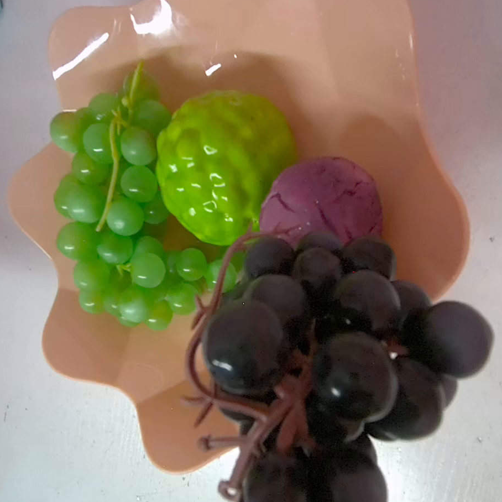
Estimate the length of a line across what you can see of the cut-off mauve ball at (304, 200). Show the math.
True span ~ 4.9 cm
Opposite edges: (264, 202), (380, 199)
Span in the image = sqrt((380 - 264)**2 + (202 - 199)**2) = 116 px
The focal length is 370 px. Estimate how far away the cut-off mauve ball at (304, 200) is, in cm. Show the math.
Distance = focal length * true span / span in the image = 370 * 4.9 / 116 = 15.6 cm
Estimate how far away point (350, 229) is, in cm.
15.0
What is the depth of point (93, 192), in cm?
19.5
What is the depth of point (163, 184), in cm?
18.9
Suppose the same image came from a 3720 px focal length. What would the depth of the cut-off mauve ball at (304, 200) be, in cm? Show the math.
Distance = focal length * true span / span in the image = 3720 * 4.9 / 116 = 157.1 cm
